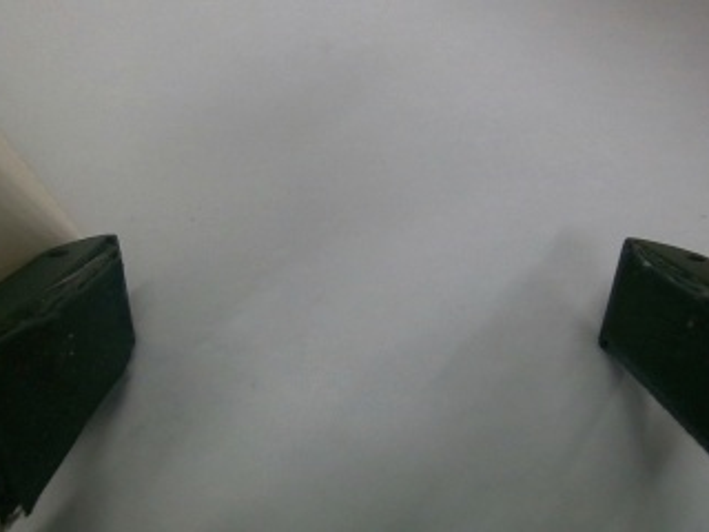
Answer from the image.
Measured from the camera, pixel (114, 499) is 9 cm away.
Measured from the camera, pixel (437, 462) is 9 cm away.
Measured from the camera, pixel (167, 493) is 9 cm away.
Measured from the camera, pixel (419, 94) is 13 cm away.
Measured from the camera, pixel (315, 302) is 10 cm away.
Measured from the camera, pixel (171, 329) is 10 cm away.
